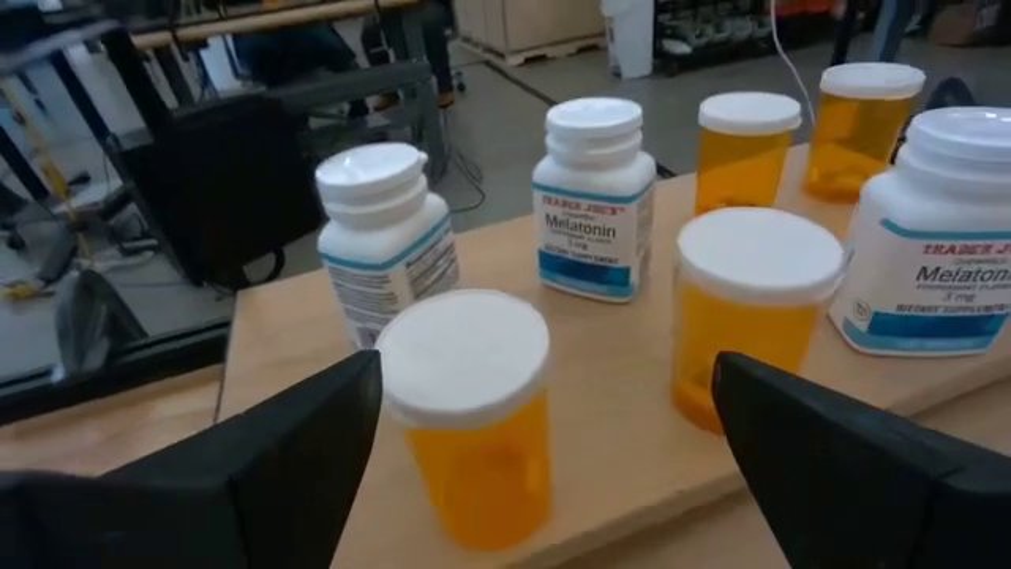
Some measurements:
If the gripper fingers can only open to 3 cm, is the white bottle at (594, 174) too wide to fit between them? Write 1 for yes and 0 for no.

1

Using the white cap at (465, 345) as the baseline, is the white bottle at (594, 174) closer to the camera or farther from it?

farther

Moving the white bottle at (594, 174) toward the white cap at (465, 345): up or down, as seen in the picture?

down

